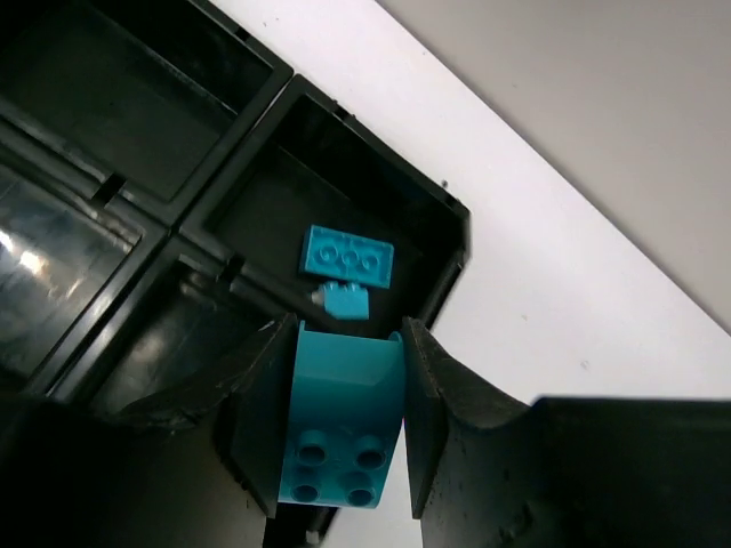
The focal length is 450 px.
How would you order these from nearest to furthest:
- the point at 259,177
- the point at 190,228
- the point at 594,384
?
the point at 190,228
the point at 259,177
the point at 594,384

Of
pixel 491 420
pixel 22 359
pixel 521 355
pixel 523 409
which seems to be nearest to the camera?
pixel 491 420

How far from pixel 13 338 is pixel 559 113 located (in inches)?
17.24

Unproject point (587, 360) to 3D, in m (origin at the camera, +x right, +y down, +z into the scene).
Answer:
(0.212, 0.078, 0.426)

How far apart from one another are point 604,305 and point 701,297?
0.466ft

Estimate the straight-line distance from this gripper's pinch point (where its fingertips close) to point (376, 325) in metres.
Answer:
0.201

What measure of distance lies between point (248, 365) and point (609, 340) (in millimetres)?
434

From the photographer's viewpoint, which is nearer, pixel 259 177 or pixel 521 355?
pixel 259 177

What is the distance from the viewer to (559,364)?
41.2 cm

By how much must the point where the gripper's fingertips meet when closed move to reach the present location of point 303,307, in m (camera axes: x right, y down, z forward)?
(-0.028, 0.000, 0.098)

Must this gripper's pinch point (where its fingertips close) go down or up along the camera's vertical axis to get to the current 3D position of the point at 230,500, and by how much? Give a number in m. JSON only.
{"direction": "down", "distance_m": 0.021}

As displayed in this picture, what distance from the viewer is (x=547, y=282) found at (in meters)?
0.419

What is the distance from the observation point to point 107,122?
29.5cm

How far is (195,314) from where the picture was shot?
11.76 inches

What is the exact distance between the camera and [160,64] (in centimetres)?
31.0

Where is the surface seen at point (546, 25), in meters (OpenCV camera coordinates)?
(0.135, -0.188, 0.330)

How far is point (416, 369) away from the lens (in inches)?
3.96

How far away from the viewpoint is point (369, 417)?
121 millimetres

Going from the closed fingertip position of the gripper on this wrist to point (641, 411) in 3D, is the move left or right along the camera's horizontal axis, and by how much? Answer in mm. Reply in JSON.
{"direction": "right", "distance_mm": 27}

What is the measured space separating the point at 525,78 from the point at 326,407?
0.361 meters

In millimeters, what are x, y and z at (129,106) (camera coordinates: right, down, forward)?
(-160, -116, 301)

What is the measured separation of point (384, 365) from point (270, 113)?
187 millimetres

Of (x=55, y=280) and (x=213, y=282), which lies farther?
(x=55, y=280)

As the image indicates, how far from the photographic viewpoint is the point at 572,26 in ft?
1.051

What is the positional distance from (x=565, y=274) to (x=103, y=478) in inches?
17.43

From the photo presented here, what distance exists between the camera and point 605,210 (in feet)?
1.509
